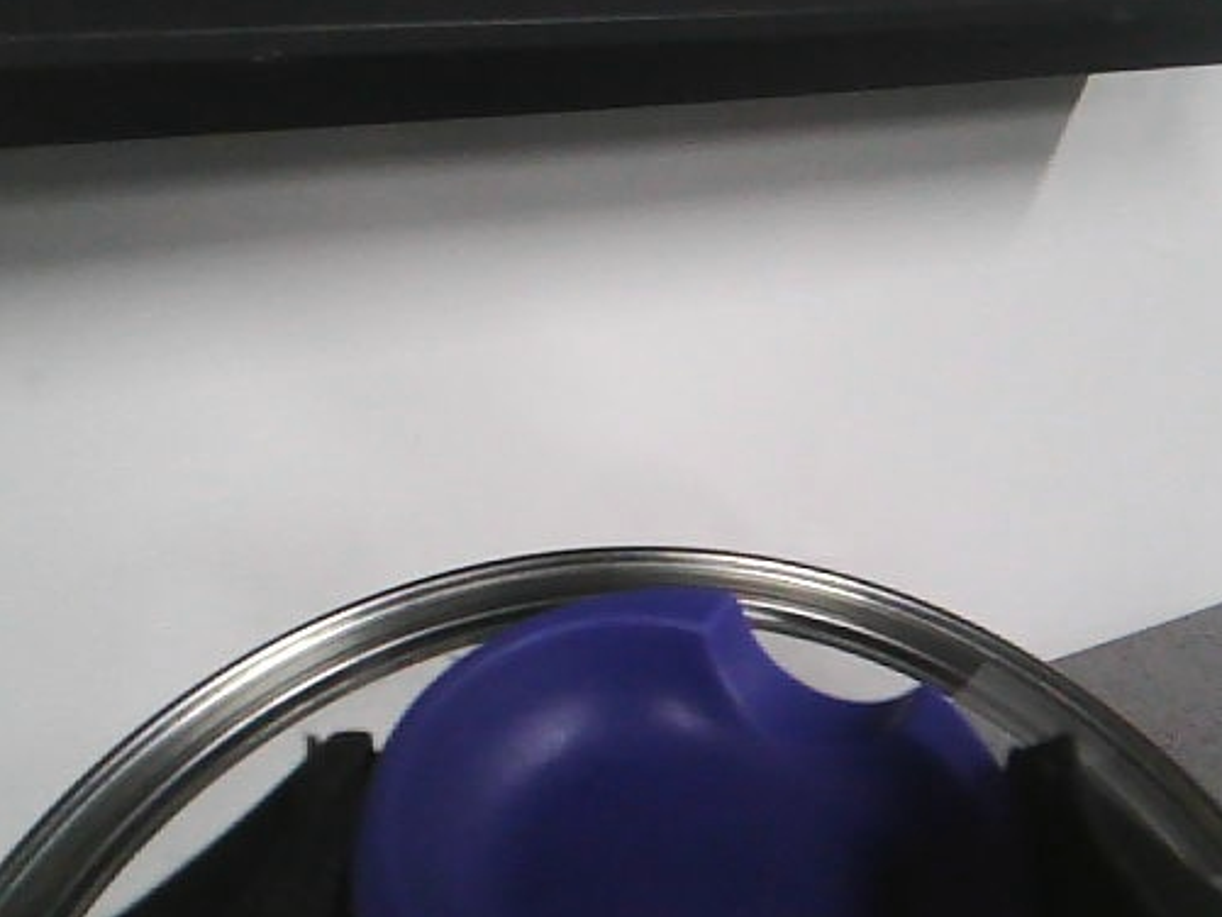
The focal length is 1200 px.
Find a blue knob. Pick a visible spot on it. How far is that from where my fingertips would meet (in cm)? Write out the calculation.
Where the fingertips would meet: pixel (694, 825), depth ≈ 11.6 cm
Blue knob: pixel (667, 879), depth ≈ 11.2 cm
Forward = object depth - fingertip depth = 11.2 - 11.6 = -0.4 cm
Right of the fingertips ≈ -0.3 cm
Down from the fingertips ≈ 0.4 cm
Total distance = sqrt(forward^2 + right^2 + down^2) = sqrt((-0.4)^2 + (-0.3)^2 + 0.4^2) = 0.6 cm
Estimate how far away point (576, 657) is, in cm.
12.3
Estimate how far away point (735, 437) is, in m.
0.451
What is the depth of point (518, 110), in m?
0.309
